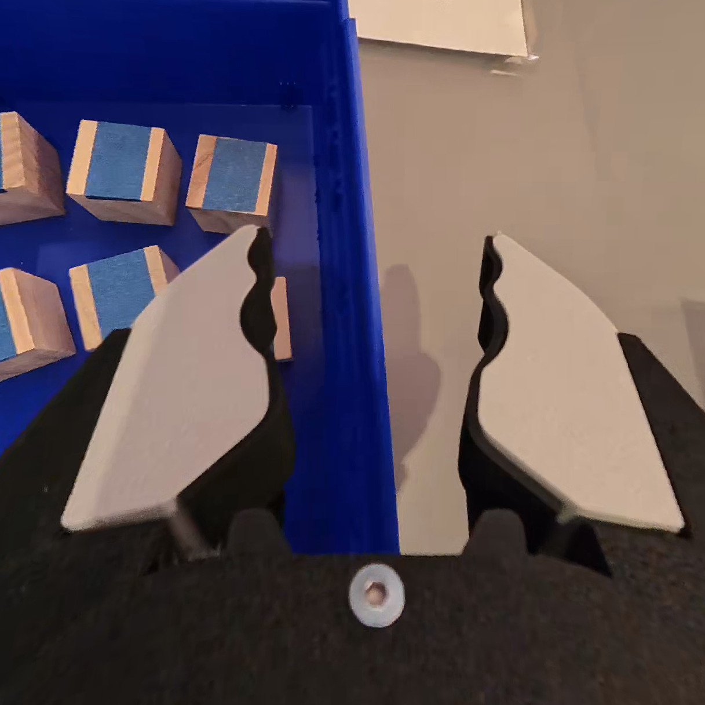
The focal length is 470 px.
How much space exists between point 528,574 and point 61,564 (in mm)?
53

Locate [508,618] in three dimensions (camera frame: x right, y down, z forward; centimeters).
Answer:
(1.6, 2.6, 5.2)

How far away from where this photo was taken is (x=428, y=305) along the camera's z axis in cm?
27.1

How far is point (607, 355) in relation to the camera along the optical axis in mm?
84

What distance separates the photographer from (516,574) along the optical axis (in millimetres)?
55

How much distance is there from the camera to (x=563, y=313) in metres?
0.09

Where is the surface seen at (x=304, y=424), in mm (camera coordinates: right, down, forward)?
(-24, 35, 259)

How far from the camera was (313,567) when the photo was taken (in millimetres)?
56

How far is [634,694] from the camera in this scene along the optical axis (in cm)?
4.7

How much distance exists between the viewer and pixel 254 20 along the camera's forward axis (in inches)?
7.89

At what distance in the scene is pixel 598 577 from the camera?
54 millimetres

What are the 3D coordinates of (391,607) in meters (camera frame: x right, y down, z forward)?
(0.005, 0.026, 0.055)

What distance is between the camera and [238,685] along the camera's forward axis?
1.94 inches
